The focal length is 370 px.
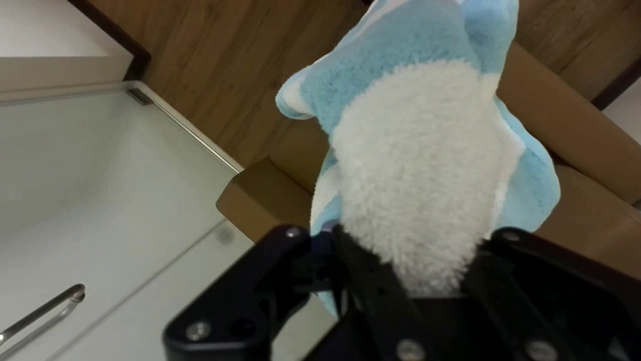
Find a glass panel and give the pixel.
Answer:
[99, 166]

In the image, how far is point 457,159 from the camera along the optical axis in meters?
0.118

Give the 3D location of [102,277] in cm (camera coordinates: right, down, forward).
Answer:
(-61.6, 26.9, 102.7)

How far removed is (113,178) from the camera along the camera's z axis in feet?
4.364

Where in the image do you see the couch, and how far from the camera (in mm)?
(590, 215), 631 mm

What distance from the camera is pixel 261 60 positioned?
5.325 ft

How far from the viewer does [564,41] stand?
1271mm

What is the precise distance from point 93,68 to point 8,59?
0.360m

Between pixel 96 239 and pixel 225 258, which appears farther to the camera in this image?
pixel 225 258

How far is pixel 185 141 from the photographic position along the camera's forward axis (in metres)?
1.778

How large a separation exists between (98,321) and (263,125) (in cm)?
103.4

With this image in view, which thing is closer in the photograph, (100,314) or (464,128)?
(464,128)

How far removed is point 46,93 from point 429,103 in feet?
5.585

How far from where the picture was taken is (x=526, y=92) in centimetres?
70.3

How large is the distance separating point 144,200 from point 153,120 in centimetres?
57.1

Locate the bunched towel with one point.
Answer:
[420, 151]

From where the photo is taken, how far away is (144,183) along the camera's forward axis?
140.4cm

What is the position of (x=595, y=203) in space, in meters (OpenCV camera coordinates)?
(0.472, 0.039, 0.638)

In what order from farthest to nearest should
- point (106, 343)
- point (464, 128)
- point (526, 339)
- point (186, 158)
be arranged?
1. point (186, 158)
2. point (106, 343)
3. point (464, 128)
4. point (526, 339)

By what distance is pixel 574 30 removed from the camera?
49.44 inches
